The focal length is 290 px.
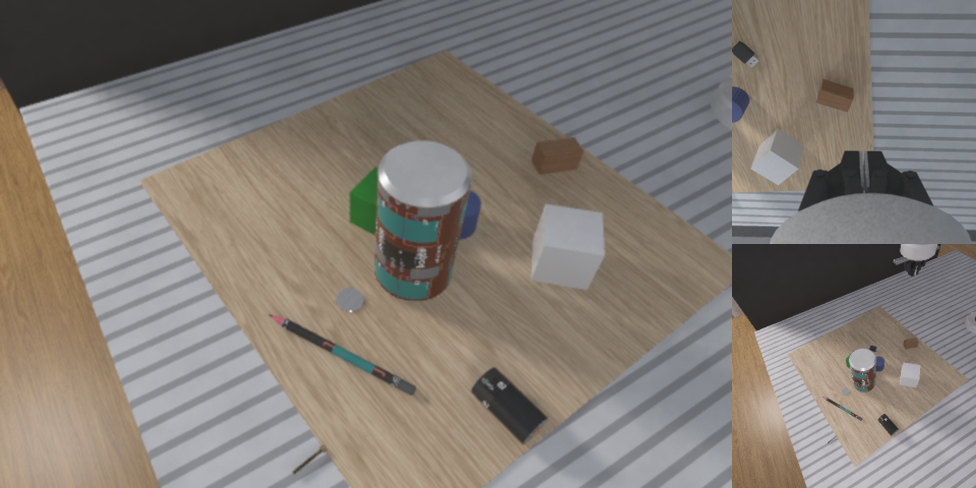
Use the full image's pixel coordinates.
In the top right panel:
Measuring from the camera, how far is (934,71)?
360 millimetres

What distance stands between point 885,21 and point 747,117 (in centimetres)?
22.2

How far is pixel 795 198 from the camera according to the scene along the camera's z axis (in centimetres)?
50.4

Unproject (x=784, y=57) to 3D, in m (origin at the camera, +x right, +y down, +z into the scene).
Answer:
(-0.084, -0.077, 0.345)

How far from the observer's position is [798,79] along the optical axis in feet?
1.190

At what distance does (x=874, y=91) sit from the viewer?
0.376 metres

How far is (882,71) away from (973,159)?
0.664 ft

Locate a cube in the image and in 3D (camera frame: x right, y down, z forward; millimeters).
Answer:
(778,157), at (-98, 46, 379)

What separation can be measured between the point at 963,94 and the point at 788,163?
0.242 m

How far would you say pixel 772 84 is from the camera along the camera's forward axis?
367 millimetres

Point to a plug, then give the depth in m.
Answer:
(745, 54), 0.333 m

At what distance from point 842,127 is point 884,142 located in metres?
0.065

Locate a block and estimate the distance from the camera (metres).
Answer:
(835, 95), 0.346 metres

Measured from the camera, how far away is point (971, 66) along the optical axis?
0.355 metres

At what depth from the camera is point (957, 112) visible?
39.7 centimetres

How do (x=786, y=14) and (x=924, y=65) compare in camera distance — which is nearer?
(x=786, y=14)

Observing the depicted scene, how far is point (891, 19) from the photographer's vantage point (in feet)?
1.054

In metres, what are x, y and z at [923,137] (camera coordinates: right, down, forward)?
(0.097, 0.022, 0.422)
